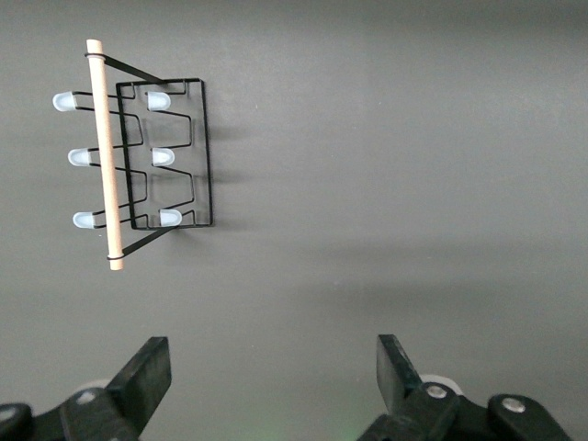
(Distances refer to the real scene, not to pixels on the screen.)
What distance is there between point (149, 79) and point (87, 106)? 11.9 cm
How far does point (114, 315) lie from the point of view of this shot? 61.3 cm
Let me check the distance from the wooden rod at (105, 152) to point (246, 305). 34.1 cm
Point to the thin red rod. No thin red rod in view, so I can't say.
